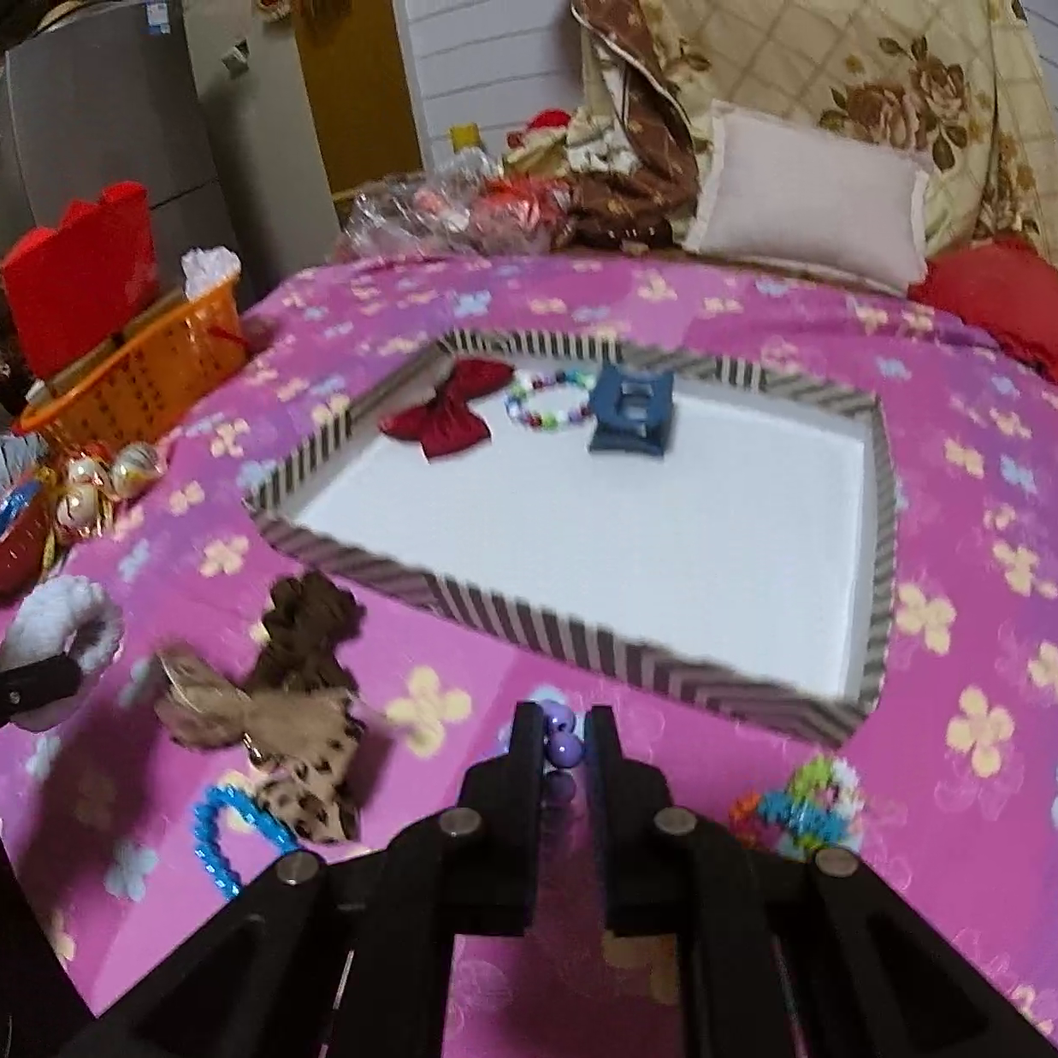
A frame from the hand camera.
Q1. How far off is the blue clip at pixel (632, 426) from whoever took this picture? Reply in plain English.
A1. Roughly 0.284 metres from the viewpoint.

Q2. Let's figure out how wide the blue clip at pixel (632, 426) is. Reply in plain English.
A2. It measures about 0.048 metres.

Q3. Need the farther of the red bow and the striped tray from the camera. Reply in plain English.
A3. The red bow.

